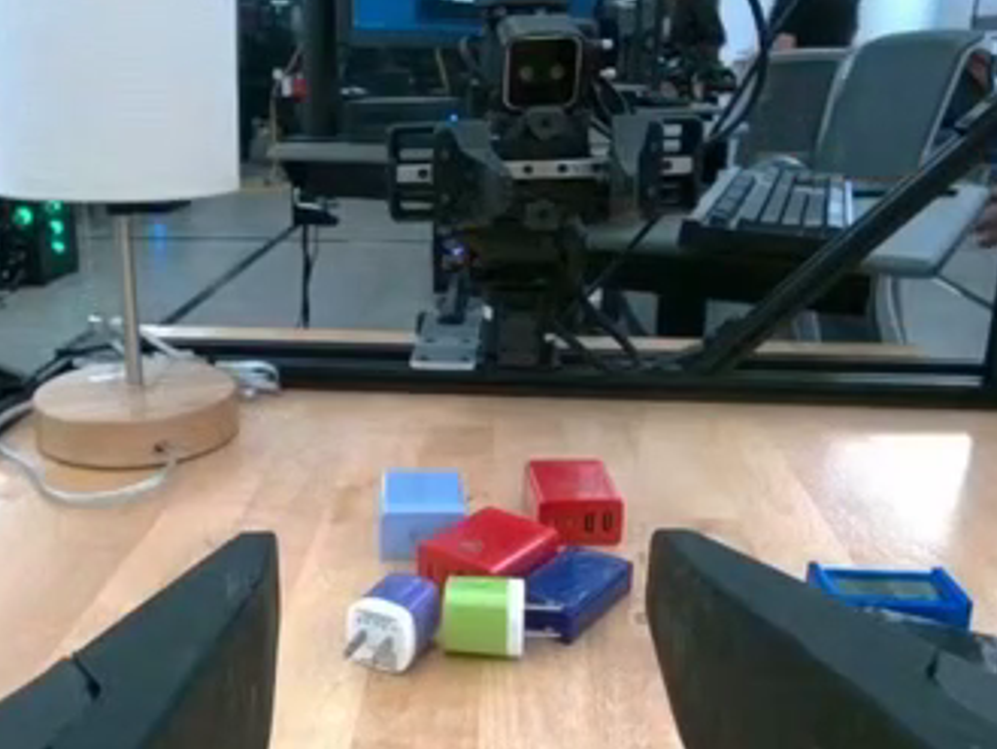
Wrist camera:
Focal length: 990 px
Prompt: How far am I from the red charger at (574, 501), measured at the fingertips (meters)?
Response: About 0.409 meters

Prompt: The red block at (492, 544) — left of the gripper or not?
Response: No

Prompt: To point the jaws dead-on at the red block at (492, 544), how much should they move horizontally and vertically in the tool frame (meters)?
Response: Right: 0.047 meters; down: 0.171 meters

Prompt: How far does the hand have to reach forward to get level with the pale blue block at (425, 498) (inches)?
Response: About 14.5 inches

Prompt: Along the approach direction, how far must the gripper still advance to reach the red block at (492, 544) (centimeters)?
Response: About 31.7 centimeters

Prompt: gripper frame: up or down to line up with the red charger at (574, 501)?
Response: Down

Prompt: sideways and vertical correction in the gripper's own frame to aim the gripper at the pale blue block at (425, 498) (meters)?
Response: Right: 0.018 meters; down: 0.173 meters

